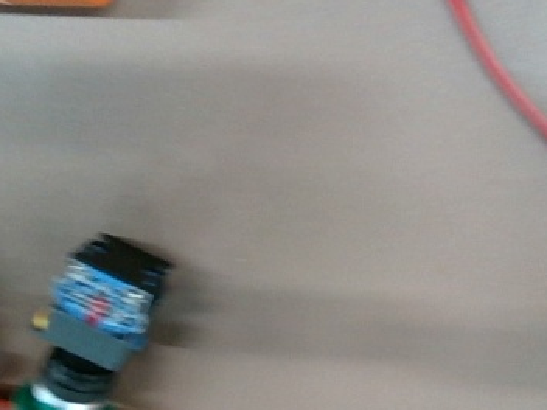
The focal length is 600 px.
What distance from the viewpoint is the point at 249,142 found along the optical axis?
9.10 inches

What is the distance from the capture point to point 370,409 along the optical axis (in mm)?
257

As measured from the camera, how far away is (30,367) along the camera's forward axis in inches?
11.06

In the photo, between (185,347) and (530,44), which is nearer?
(530,44)

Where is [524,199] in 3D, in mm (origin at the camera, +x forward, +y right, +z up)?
(220, 95, 2)

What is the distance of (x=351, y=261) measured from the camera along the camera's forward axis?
239 millimetres

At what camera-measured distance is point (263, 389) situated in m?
0.263

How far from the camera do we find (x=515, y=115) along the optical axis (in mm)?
212

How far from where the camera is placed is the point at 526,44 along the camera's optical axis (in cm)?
20.5

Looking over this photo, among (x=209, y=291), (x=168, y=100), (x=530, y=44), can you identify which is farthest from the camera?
(x=209, y=291)

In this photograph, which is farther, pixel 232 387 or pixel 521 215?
pixel 232 387

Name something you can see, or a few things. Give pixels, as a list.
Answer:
- red wire [507,83]

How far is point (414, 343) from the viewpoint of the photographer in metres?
0.245

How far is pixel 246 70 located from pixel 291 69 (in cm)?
1.7

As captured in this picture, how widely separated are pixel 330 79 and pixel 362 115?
0.018m

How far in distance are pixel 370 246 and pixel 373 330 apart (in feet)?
0.122

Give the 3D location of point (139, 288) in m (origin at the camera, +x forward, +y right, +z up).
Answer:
(0.229, -0.050, -0.031)

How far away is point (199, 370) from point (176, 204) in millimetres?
76
